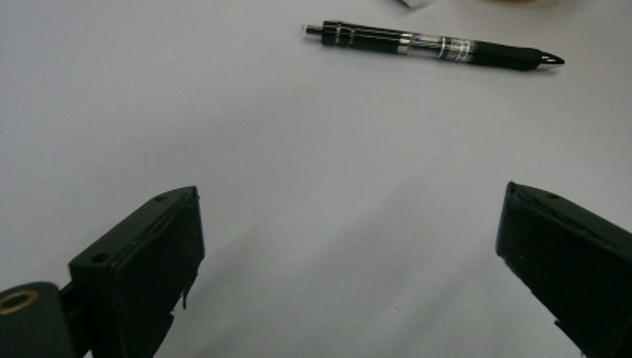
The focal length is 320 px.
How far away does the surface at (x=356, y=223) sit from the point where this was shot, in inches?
About 5.1 inches from the camera.
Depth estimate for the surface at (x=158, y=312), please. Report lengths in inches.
It's 2.7 inches away.
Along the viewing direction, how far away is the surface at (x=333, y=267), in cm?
About 12.0 centimetres from the camera.
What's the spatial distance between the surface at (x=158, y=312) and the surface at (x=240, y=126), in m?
0.097 metres
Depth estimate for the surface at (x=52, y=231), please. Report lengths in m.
The depth is 0.117 metres.
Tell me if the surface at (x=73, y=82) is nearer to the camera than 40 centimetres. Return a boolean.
true
